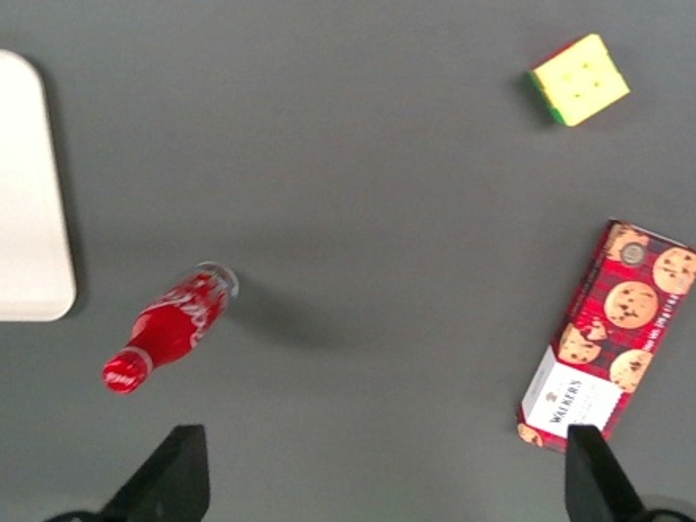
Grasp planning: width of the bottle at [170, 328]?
About 51 mm.
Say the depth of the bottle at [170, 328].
About 498 mm.
